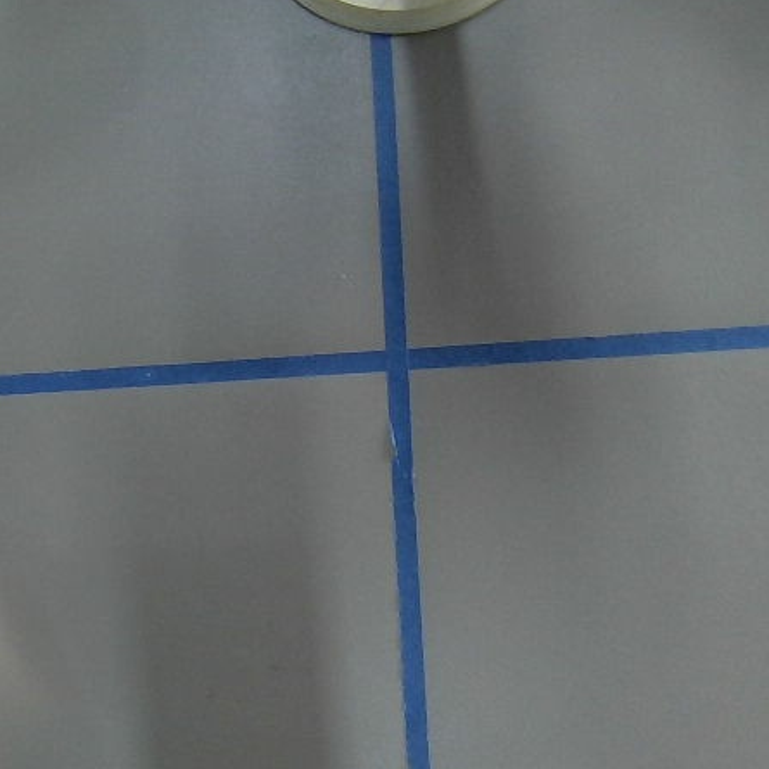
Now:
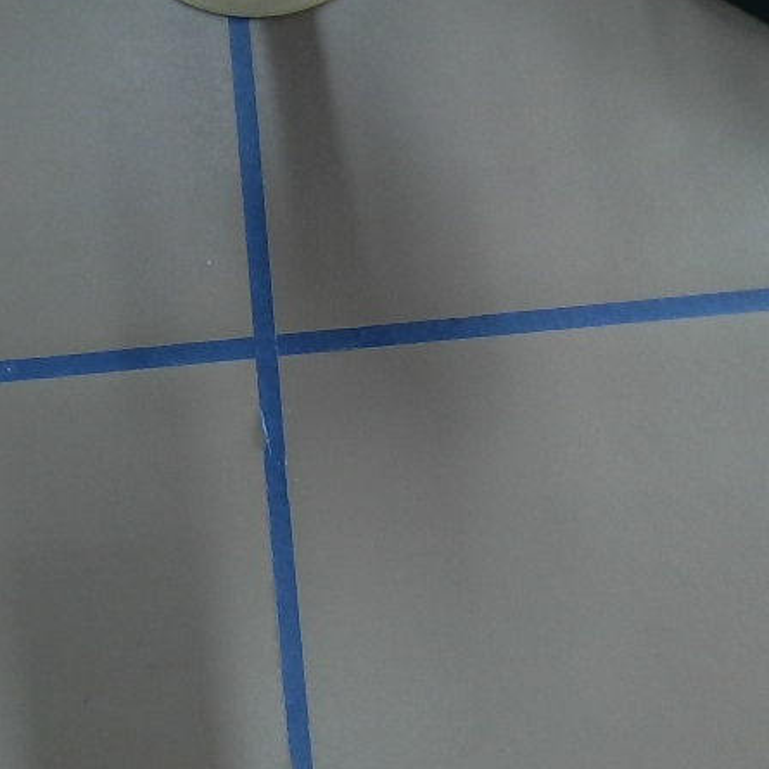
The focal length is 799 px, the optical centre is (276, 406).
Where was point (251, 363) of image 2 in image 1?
[382, 376]
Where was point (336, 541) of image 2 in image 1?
[461, 556]
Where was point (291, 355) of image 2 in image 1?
[422, 369]
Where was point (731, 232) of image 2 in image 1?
out of view
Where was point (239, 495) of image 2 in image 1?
[366, 505]
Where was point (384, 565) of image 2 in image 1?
[510, 583]
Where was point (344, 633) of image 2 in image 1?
[467, 647]
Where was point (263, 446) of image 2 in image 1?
[391, 458]
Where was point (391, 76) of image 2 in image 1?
[533, 93]
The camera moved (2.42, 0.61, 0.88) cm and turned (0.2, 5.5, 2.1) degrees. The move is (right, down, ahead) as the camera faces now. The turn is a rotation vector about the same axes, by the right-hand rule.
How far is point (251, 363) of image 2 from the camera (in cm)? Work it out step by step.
Match in image 1: (382, 376)
Lens distortion: small
With the camera's turn undone = (382, 376) rotated by (-0.2, -5.5, -2.1) degrees = (304, 377)
Parallax in x = 304 - 251 = 53 px
Pixels from centre = 304 - 276 = 28 px
Depth = (focal length * move right - pixels from centre * move ahead) / parallax = (799 * 2.42 - 28 * 0.88) / 53 = (1933.58 - 24.64) / 53 = 1908.94 / 53 = 36.0 cm
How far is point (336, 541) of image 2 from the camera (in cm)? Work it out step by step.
Match in image 1: (461, 556)
Lens distortion: small
With the camera's turn undone = (461, 556) rotated by (-0.2, -5.5, -2.1) degrees = (387, 551)
Parallax in x = 387 - 336 = 51 px
Pixels from centre = 387 - 276 = 111 px
Depth = (focal length * move right - pixels from centre * move ahead) / parallax = (799 * 2.42 - 111 * 0.88) / 51 = (1933.58 - 97.68) / 51 = 1835.9 / 51 = 36.0 cm
